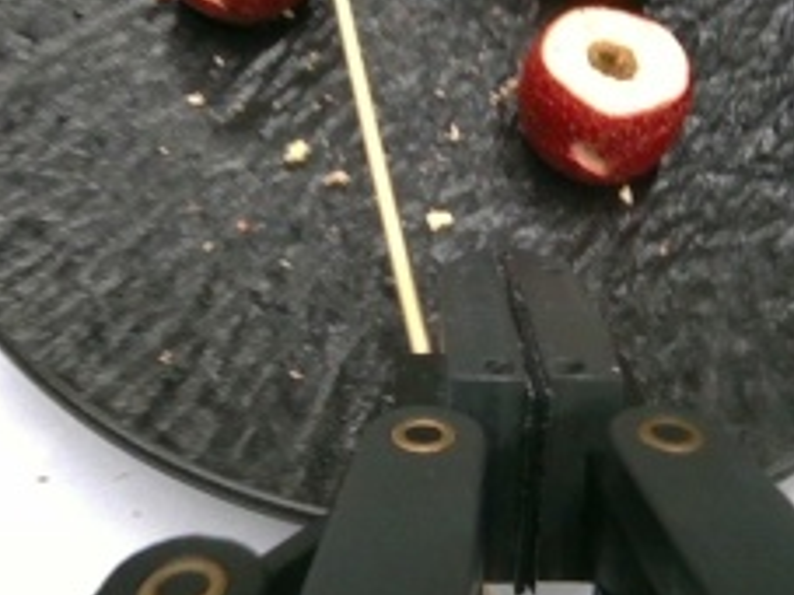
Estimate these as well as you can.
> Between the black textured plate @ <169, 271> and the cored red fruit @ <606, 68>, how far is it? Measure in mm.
About 85 millimetres
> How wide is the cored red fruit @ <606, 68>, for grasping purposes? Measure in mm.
About 29 millimetres
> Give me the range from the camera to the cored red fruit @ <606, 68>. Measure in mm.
About 138 millimetres
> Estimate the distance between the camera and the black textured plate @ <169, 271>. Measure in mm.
About 124 millimetres
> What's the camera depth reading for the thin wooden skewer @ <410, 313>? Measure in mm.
About 126 millimetres
